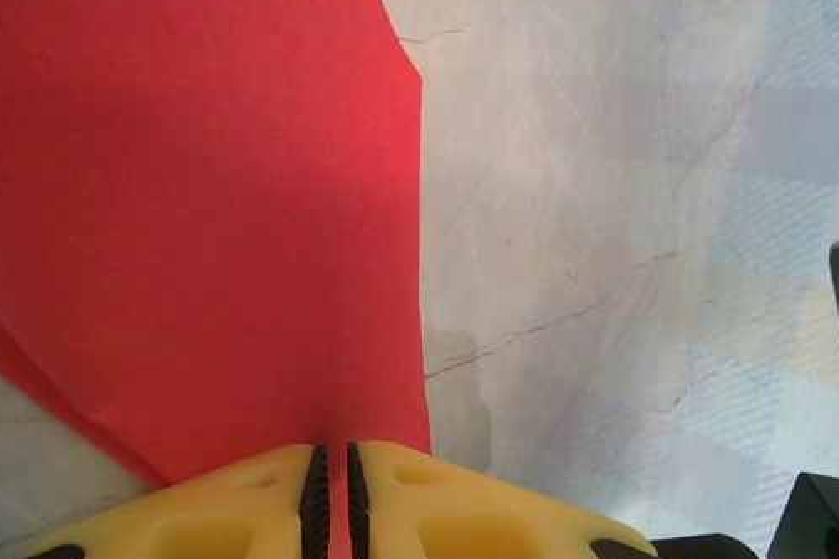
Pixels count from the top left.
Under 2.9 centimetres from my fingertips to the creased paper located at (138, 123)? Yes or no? no
